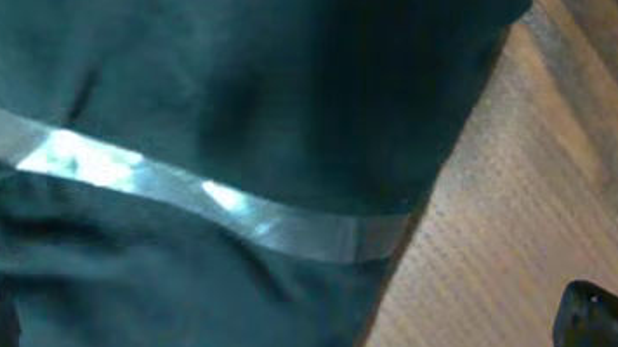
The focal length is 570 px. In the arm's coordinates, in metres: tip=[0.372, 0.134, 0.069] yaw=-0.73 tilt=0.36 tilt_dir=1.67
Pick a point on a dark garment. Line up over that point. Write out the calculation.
Dark garment: pixel (224, 0)
Going straight down, the gripper lands at: (315, 223)
Offset right in the image ≈ -0.020 m
Offset up in the image ≈ 0.052 m
Image right, in the arm's axes = (cos(yaw), sin(yaw)) = (cos(-0.73), sin(-0.73)) = (0.745, -0.667)
Image up, in the arm's axes = (-sin(yaw), cos(yaw)) = (0.667, 0.745)
Move = offset right × image right + offset up × image up = -0.020 × (0.745, -0.667) + 0.052 × (0.667, 0.745) = (0.020, 0.052) m
New position = tip + move = (0.372, 0.134) + (0.020, 0.052) = (0.392, 0.186) m
Distance to move = √(0.020² + 0.052²) = 0.056 m
Already lined up (within 0.02 m)? 0.056 ≥ 0.02, so no
